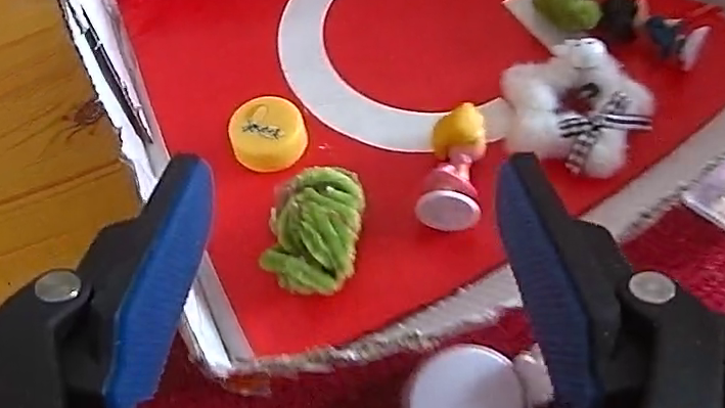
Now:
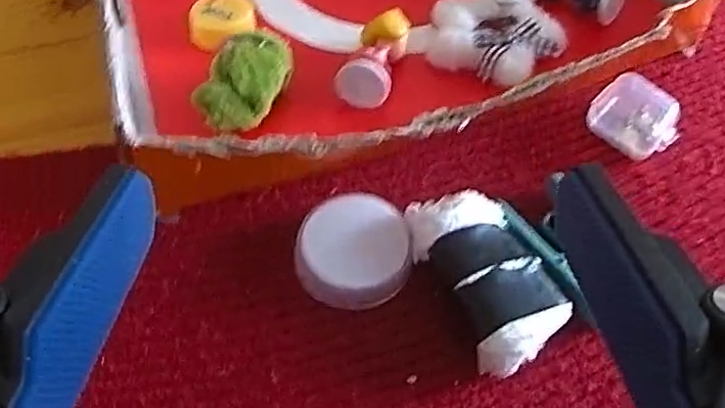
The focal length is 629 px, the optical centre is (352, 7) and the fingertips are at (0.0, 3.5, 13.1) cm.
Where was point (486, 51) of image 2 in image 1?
[574, 141]
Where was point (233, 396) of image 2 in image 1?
out of view
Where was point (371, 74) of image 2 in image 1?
[456, 202]
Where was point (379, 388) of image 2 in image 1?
out of view
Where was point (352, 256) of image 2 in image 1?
out of view
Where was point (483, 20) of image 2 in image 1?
[563, 95]
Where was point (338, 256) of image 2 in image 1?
out of view
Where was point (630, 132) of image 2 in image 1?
out of view
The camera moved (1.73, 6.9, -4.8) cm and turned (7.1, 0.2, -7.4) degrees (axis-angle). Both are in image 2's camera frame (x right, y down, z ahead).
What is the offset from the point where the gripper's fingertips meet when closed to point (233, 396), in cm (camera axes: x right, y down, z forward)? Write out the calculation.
Match in image 1: out of view, so can't triangulate
Estimated depth: about 16.2 cm
Right of the camera: about -3.6 cm
Down from the camera: about 11.8 cm
From the fingertips = (right, down, depth) - fingertips = (-3.6, 11.8, 16.2) - (0.0, 3.5, 13.1) = (-3.6, 8.3, 3.1) cm
Between the fingers? no
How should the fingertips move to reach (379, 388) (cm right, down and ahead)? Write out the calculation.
Match in image 1: out of view, so can't triangulate
Estimated depth: about 16.8 cm
Right of the camera: about 0.8 cm
Down from the camera: about 11.7 cm
From the fingertips = (right, down, depth) - fingertips = (0.8, 11.7, 16.8) - (0.0, 3.5, 13.1) = (0.8, 8.2, 3.7) cm
Between the fingers? no
